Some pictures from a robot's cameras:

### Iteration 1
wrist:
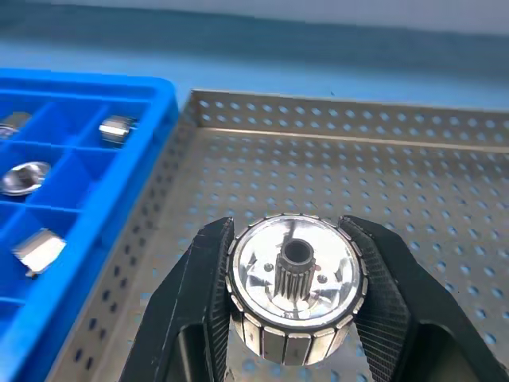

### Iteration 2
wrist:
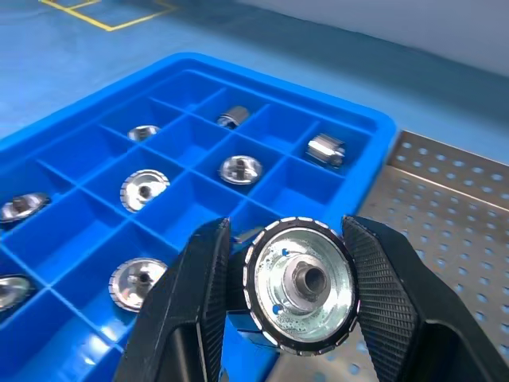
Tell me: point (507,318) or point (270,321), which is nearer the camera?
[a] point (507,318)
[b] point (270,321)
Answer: b
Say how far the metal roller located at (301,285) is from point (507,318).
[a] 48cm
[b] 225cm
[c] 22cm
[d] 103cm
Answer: c
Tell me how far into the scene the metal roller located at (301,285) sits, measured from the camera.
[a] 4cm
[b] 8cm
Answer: b
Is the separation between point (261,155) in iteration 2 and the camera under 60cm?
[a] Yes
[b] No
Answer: a
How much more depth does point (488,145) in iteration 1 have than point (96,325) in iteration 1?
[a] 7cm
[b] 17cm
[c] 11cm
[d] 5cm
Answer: c
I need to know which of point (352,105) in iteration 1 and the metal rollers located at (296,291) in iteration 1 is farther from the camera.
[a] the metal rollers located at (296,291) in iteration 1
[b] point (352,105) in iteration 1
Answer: b
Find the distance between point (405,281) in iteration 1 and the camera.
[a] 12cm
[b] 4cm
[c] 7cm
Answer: c
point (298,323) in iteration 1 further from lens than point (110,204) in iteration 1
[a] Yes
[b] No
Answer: b
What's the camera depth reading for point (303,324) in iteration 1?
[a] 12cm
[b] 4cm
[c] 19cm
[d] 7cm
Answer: d
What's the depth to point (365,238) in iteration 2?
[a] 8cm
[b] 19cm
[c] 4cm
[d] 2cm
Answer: a
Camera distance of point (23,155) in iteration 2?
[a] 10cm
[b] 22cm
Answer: b
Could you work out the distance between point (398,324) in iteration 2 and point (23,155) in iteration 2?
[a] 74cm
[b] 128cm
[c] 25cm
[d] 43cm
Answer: c
